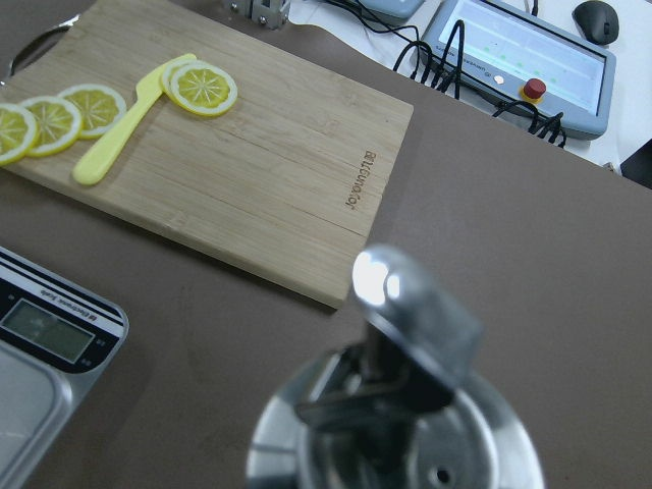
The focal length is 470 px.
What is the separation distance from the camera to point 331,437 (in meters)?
0.20

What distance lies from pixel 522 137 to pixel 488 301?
0.22 meters

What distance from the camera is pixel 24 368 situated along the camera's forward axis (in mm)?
272

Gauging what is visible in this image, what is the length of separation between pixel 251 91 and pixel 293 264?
18.3 centimetres

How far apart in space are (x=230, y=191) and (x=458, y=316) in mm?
234

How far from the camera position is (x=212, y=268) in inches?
14.45

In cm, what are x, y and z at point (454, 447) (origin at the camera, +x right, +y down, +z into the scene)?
(5.4, 8.7, 19.9)

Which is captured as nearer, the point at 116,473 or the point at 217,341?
the point at 116,473

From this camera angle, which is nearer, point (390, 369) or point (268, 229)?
point (390, 369)

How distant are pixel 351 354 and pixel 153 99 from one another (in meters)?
0.30

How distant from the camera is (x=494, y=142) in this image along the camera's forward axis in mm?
509

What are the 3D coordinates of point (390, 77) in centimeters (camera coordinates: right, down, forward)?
(7.0, -18.2, 52.0)

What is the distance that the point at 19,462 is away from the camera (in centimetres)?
25.0

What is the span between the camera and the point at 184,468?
0.977ft

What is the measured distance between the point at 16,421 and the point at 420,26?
0.73 metres

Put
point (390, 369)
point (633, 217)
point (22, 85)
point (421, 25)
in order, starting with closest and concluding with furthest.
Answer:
point (390, 369)
point (22, 85)
point (633, 217)
point (421, 25)

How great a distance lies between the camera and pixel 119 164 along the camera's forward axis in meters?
0.38

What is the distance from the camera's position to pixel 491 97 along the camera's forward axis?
0.67 metres

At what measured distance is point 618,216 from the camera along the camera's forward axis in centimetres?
49.6

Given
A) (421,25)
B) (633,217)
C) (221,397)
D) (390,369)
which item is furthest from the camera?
(421,25)

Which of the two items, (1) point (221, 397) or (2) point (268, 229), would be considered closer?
(1) point (221, 397)

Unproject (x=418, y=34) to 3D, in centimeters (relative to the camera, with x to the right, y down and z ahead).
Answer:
(14.1, -32.4, 73.1)

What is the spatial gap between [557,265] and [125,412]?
387 mm
